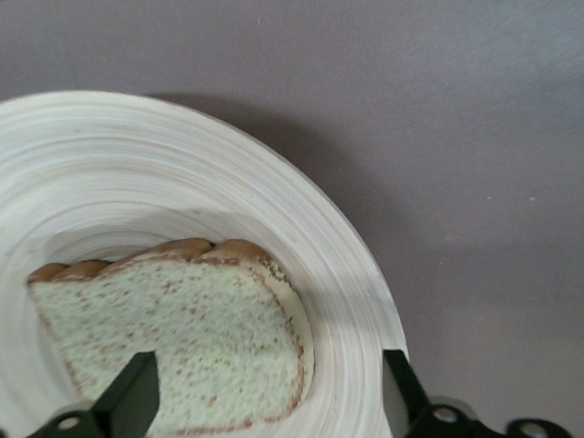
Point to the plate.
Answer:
(108, 164)

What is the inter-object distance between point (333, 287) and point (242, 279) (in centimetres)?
4.3

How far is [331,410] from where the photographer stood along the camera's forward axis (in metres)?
0.227

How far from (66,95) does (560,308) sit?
268 millimetres

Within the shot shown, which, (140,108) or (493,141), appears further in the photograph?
(493,141)

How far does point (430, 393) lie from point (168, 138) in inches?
8.05

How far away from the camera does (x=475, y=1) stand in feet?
0.628

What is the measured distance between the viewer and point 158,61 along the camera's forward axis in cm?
21.5

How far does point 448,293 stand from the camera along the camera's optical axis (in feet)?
0.767

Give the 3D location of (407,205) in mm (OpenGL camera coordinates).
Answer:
(61, 7, -223)

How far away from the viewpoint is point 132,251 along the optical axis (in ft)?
0.750

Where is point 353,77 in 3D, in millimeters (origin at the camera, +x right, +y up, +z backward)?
(31, 70, -207)

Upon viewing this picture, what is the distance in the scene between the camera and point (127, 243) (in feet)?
0.743

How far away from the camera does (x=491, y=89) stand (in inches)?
7.92

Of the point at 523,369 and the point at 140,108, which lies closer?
the point at 140,108

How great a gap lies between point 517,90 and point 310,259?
0.425ft

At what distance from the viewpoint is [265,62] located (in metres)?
0.210

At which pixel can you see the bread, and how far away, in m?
(182, 343), 0.217 m

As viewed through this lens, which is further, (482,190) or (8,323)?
(8,323)
